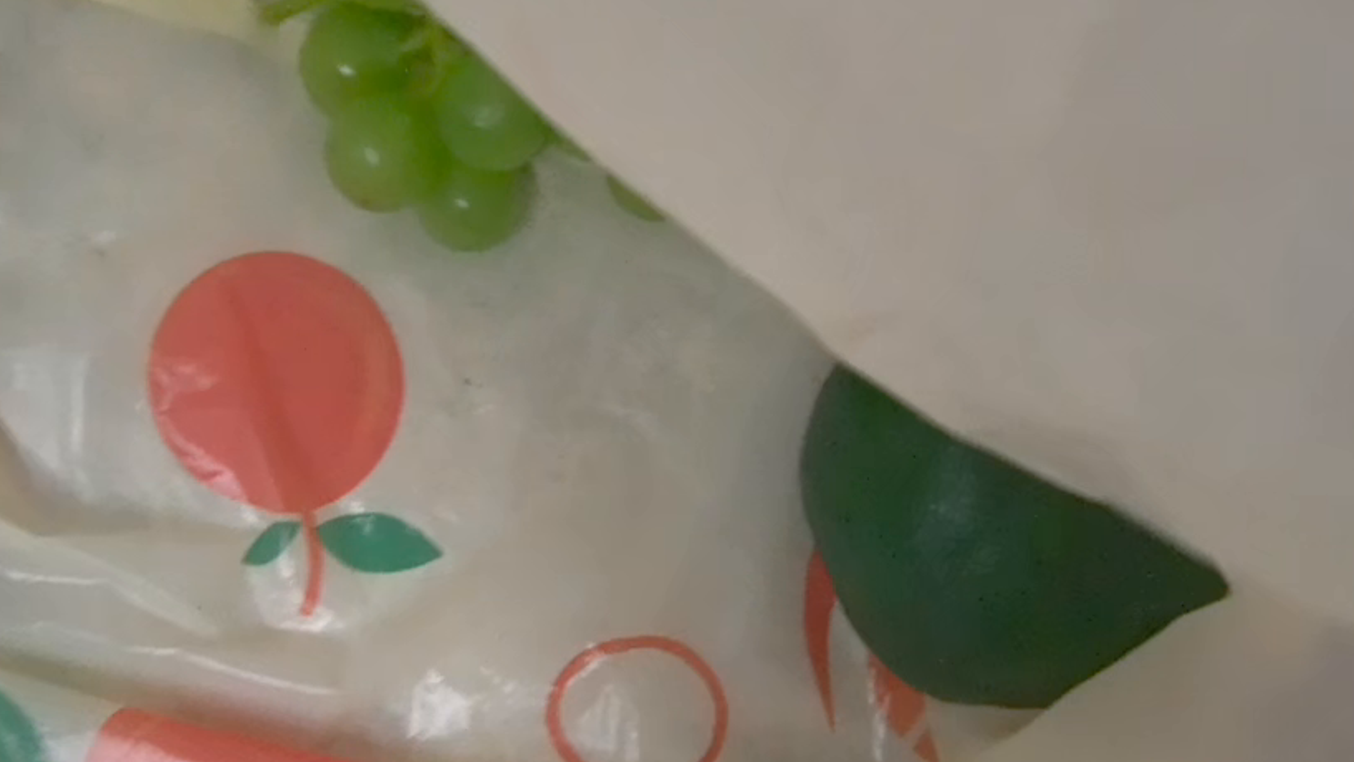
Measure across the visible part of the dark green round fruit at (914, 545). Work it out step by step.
Physical size ≈ 6.0 cm
Edges: (801, 486), (1121, 654)
Size in pixels = √((1121 − 801)² + (654 − 486)²) = 361 px
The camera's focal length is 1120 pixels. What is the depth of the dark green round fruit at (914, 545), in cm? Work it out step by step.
Depth = focal length × physical size / size in pixels = 1120 × 6.0 / 361 = 18.6 cm
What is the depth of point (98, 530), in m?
0.185
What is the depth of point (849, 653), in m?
0.214
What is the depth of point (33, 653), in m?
0.180
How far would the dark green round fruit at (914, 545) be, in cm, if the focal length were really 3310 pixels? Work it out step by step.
Depth = focal length × physical size / size in pixels = 3310 × 6.0 / 361 = 55.0 cm
